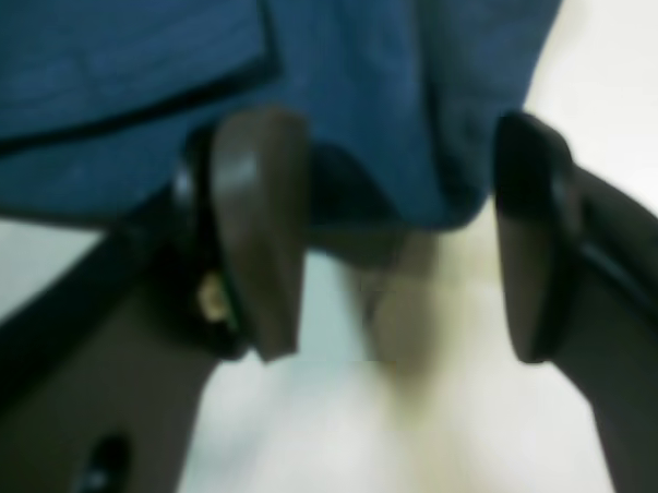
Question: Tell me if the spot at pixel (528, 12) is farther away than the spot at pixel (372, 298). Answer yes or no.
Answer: no

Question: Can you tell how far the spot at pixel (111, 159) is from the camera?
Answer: 5.0in

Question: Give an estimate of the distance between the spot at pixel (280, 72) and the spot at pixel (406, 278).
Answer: 2.0in

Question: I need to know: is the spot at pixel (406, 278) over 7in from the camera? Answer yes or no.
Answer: no

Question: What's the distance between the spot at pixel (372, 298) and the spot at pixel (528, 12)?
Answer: 2.7in

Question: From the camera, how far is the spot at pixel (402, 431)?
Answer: 5.5in

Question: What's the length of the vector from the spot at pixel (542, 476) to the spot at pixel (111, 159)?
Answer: 4.6in

